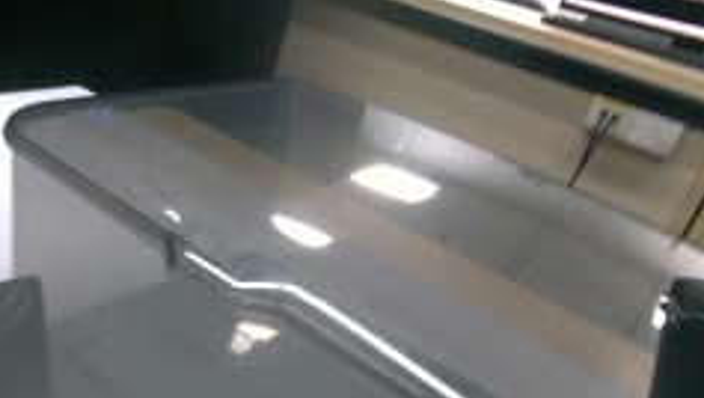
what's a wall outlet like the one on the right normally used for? powering electrical devices
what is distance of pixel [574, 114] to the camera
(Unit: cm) 139.0 cm
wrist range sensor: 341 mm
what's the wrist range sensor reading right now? the wrist range sensor reads 341 mm.
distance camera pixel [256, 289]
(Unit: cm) 15.8 cm
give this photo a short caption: shiny clear surface near a wall outlet
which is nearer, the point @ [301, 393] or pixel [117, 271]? the point @ [301, 393]
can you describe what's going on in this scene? a big, glossy see-through surface with a rounded corner and a raised edge fills most of the view, with bright lights reflecting off it. behind it there's a beige panel with a white power outlet and dark cords plugged in. dark gripper parts show at the lower corners.
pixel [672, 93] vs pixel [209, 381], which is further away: pixel [672, 93]
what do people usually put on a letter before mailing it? a postage stamp
